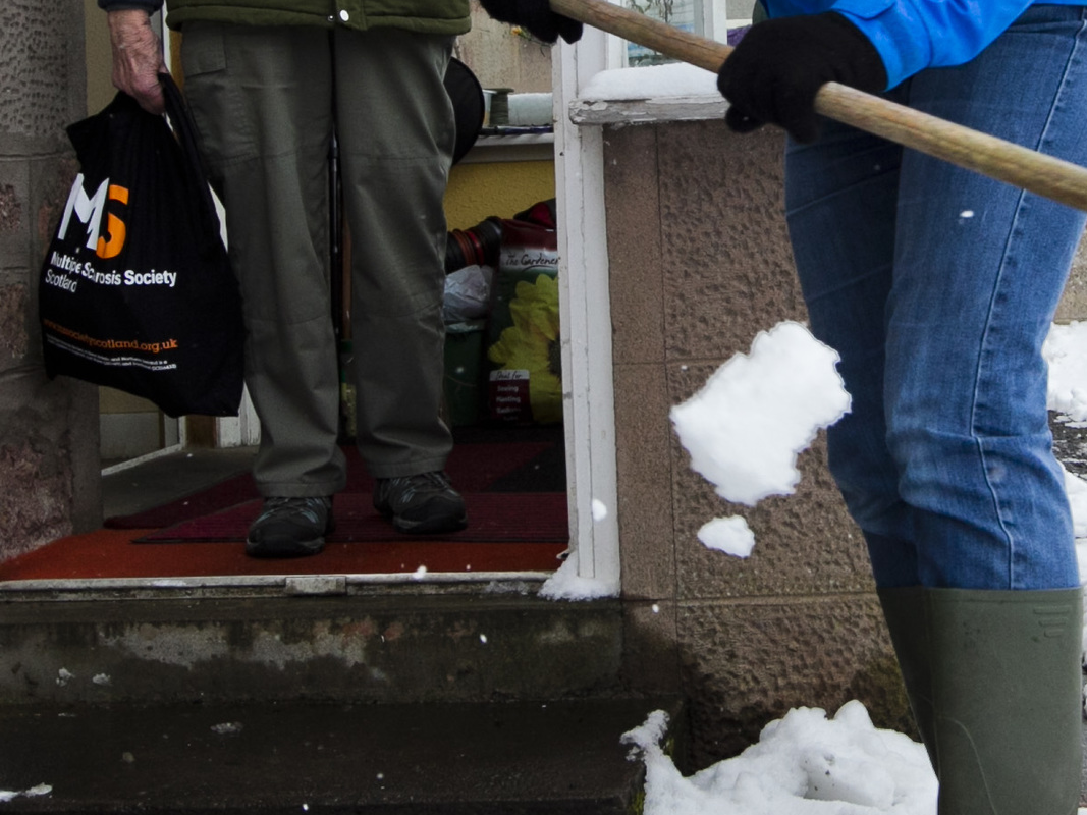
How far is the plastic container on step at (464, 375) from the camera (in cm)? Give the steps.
Opposite edges: (464, 320), (464, 429)
Actual size ≈ 26.7 cm
Apparent size = 429 - 320 = 109 px
Focal length ≈ 2020 px
Distance = focal length · actual size / apparent size = 2020 · 26.7 / 109 = 494.8 cm
